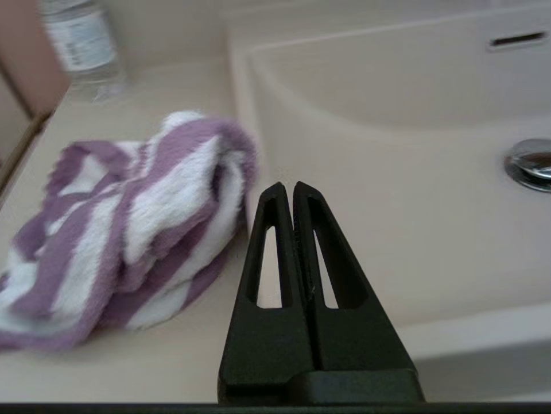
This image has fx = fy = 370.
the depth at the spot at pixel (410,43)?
42.3cm.
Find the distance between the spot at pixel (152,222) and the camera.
17.3cm.
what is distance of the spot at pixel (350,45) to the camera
42.1cm.
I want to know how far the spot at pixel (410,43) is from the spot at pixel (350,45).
6.6cm.
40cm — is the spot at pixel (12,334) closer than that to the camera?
Yep.
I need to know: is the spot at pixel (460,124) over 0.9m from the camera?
Nope.
